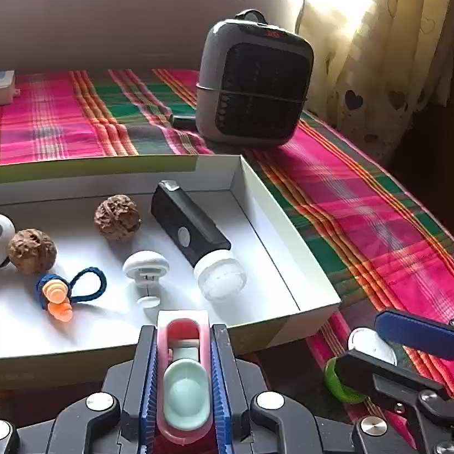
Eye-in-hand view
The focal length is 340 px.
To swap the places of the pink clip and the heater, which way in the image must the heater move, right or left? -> left
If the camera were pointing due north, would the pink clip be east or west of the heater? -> west
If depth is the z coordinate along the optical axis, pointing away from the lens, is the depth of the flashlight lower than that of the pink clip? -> no
